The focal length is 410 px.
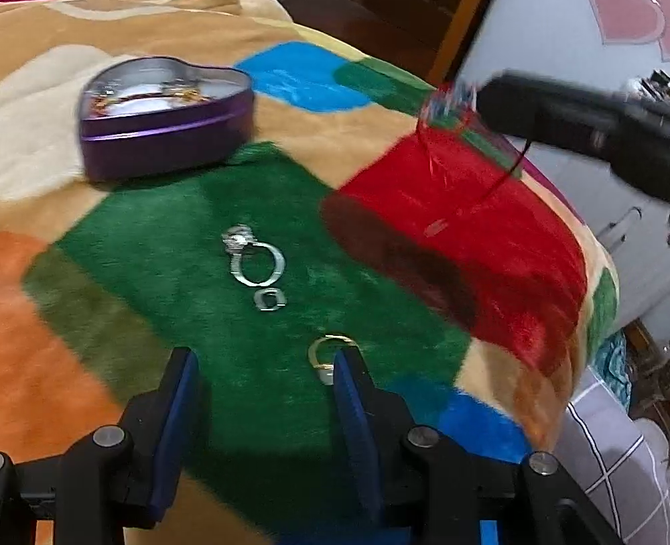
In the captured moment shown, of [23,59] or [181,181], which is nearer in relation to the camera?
[181,181]

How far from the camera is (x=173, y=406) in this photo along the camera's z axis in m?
0.09

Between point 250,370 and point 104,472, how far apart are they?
0.275ft

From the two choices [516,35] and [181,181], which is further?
[516,35]

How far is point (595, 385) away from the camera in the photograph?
1.159ft

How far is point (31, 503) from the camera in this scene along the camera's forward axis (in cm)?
5.7

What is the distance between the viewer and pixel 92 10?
269mm

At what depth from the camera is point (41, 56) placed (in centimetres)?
22.4

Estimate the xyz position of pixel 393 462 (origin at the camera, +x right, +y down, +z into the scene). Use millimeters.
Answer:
(13, 39, 79)

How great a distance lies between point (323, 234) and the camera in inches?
7.74

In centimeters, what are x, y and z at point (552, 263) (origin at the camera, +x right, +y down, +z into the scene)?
(14.1, -0.4, 23.9)

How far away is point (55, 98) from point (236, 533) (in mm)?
280

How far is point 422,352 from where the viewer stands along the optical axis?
17.0 cm

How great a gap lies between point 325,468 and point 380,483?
62 millimetres

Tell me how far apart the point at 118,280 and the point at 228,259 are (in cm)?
4.9

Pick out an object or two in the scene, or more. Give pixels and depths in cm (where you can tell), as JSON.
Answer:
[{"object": "bracelet", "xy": [448, 105]}, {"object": "gold ring", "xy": [329, 353]}, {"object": "small silver ring", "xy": [269, 299]}, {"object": "purple heart-shaped tin", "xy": [167, 118], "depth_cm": 17.0}, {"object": "stone", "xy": [257, 259], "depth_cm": 17.8}]

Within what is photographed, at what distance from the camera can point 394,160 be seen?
0.23 m
